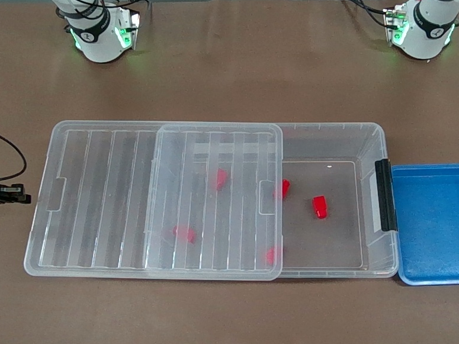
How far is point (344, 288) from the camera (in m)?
1.034
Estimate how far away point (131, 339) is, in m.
0.997
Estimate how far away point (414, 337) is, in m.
0.989
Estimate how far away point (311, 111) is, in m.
1.228
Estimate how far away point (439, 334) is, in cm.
98.8
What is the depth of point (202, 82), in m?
1.271
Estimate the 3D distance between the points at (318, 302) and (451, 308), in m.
0.349
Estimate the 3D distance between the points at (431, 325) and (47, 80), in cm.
138.7
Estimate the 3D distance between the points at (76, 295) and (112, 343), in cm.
16.6
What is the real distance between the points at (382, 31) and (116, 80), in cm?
93.2
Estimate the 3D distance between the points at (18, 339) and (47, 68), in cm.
85.4
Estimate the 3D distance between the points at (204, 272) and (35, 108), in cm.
84.3
